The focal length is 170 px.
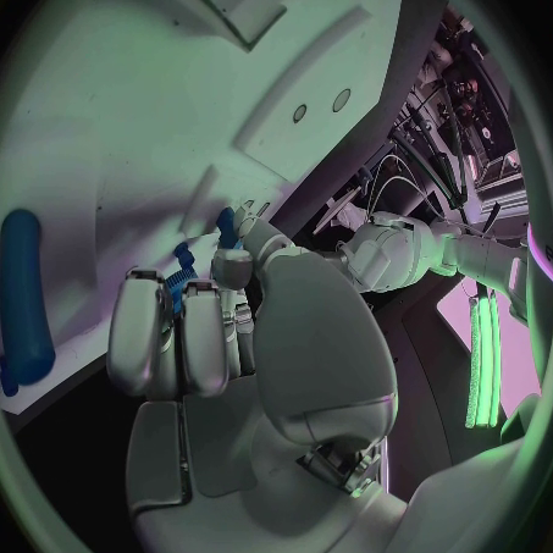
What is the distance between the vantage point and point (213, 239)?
16.4 centimetres

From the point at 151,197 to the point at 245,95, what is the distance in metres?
0.065

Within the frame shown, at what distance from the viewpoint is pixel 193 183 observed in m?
0.086

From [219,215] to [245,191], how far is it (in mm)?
27

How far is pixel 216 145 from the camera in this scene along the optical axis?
7.8cm

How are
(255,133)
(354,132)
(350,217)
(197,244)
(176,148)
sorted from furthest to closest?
(350,217) > (354,132) > (197,244) > (255,133) > (176,148)

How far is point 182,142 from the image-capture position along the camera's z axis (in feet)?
0.197

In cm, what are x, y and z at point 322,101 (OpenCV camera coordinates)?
(3.5, -10.0, 9.1)

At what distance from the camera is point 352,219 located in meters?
1.447

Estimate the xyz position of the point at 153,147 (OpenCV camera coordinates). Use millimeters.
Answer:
(-52, -45, 50)

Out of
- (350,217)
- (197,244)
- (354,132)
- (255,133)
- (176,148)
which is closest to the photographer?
(176,148)

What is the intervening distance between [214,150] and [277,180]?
91 millimetres

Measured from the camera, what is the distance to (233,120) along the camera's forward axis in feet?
0.234

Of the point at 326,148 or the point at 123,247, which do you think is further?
the point at 326,148

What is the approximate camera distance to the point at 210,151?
7.8 cm

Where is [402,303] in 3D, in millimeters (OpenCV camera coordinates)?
(2082, 346, 2264)

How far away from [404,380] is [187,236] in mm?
2187

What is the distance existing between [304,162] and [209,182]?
0.375ft

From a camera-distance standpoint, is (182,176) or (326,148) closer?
(182,176)

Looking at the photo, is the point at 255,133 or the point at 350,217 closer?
the point at 255,133

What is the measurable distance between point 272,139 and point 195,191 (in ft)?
0.189

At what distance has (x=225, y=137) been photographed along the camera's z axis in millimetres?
77

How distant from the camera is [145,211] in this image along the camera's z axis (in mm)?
71
